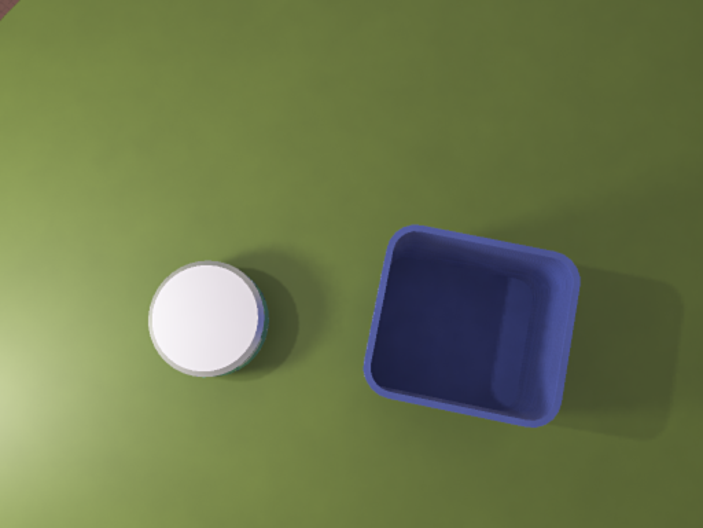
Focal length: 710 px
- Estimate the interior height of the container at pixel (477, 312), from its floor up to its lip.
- Approximately 106 mm.
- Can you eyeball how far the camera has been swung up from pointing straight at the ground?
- Approximately 8°.
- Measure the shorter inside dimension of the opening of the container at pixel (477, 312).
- Approximately 101 mm.
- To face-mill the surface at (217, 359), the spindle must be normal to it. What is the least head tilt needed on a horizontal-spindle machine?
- Approximately 90°.
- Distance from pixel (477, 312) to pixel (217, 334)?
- Approximately 196 mm.
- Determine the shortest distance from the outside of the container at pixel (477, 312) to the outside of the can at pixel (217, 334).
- Approximately 77 mm.
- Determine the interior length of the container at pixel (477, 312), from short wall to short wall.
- Approximately 114 mm.
